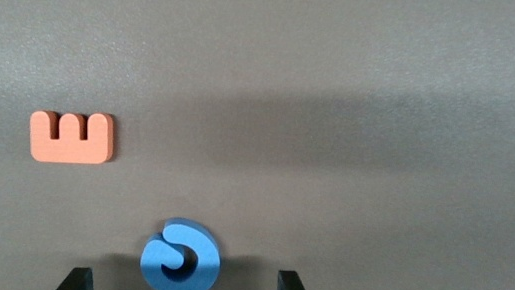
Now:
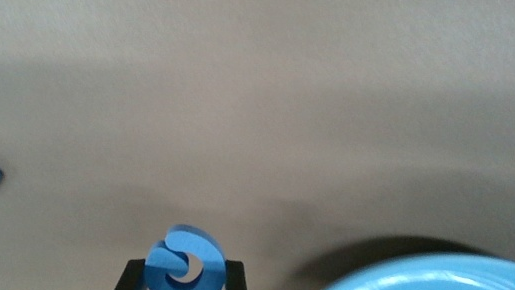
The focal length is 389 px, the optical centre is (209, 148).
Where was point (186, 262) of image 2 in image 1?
moved
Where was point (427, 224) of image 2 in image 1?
out of view
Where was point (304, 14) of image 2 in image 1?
out of view
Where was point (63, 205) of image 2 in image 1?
out of view
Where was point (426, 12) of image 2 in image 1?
out of view
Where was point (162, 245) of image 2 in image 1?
moved
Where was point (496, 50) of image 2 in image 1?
out of view
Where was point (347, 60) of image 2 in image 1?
out of view
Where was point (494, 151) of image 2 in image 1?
out of view
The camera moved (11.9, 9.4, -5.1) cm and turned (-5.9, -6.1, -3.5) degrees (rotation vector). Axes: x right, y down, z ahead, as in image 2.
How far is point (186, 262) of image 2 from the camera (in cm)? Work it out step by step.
Same point in image 1: it moved, so can't triangulate
Depth by eye ≈ 15.2 cm
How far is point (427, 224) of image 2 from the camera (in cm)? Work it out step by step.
Same point in image 1: out of view, so can't triangulate
Depth by eye ≈ 21.2 cm
